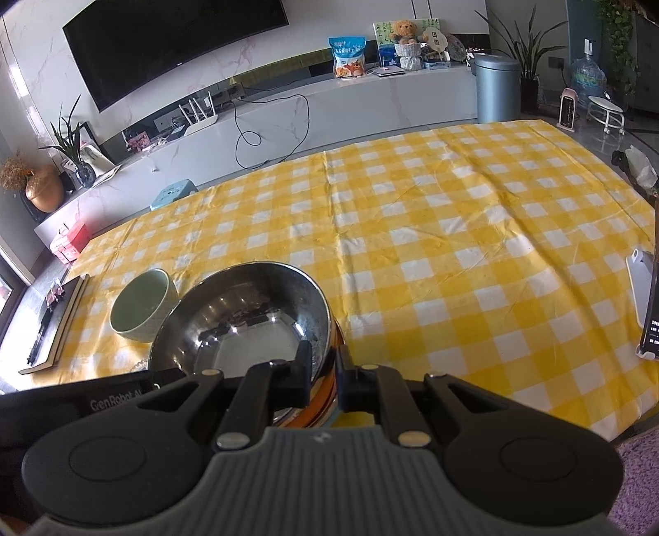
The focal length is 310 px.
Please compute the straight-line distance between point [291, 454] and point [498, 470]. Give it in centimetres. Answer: roughly 4.0cm
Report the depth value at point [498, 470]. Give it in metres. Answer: Maybe 0.043m.
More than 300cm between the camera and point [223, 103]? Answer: No.
